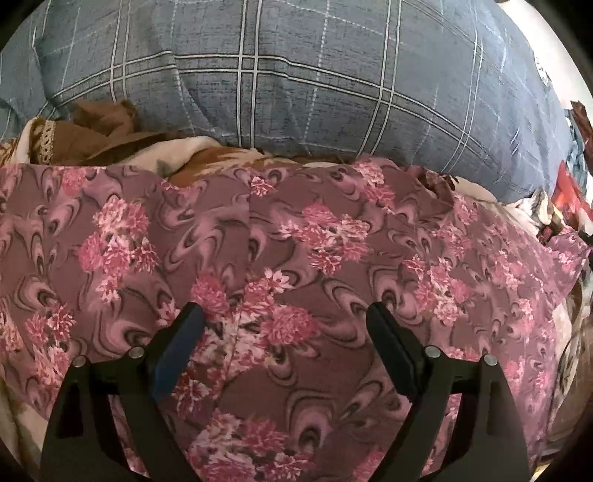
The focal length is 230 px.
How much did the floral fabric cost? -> The photo doesn't show a price, so I can't tell what it cost.
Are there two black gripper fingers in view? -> Yes, two black gripper fingers are in view.
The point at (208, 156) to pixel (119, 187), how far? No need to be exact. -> 11 centimeters
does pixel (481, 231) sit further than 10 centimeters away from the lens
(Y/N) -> Y
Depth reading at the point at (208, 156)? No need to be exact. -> 21 centimeters
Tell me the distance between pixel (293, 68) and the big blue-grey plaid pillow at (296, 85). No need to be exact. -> 2 centimeters
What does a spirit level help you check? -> A spirit level helps you check whether a surface is perfectly horizontal or vertical.
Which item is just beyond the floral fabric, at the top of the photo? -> The blue-grey checked fabric item.
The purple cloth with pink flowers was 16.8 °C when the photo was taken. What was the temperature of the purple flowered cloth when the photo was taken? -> It was 16.8 °C.
